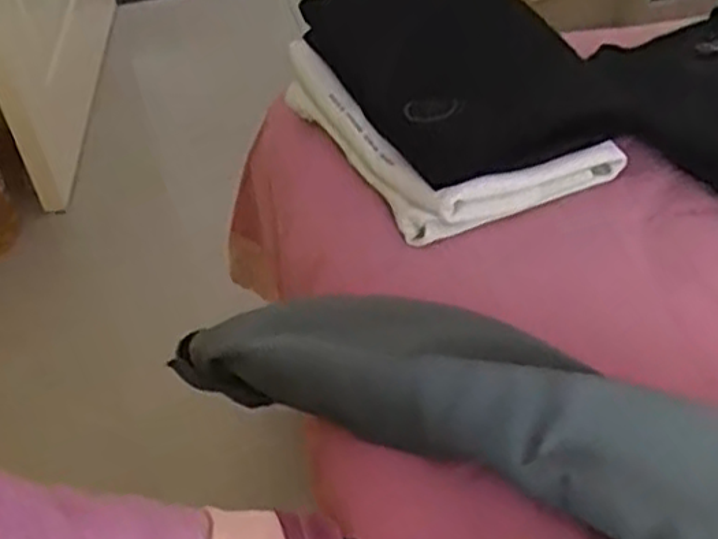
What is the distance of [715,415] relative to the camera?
55.2 cm

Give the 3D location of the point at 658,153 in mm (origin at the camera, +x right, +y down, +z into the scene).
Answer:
(287, -110, 836)

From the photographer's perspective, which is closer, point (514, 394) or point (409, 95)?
point (514, 394)

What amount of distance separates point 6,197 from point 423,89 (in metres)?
1.13

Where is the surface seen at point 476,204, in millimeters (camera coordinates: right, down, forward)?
(100, -55, 740)

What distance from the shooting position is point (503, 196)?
0.75m

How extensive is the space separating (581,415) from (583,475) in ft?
0.12

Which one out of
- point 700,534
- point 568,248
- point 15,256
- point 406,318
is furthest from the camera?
point 15,256

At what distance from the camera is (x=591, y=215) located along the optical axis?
76.3 centimetres

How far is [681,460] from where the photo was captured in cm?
52.2

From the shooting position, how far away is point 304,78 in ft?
2.93

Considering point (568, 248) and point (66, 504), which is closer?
point (66, 504)

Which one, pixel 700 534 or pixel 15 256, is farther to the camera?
pixel 15 256

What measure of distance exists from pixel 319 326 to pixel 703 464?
286mm

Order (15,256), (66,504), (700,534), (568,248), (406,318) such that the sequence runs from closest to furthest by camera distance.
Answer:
1. (66,504)
2. (700,534)
3. (406,318)
4. (568,248)
5. (15,256)

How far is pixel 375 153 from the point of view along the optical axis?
2.660ft

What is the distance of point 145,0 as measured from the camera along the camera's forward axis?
2444 millimetres

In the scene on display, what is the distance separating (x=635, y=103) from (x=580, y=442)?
17.60 inches

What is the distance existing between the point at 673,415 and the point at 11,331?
134.9cm

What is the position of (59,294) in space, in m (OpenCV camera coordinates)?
(-0.574, 0.049, 1.626)

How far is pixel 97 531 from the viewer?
317 millimetres

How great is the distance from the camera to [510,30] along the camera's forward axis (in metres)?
0.73

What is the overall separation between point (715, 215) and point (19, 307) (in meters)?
1.28
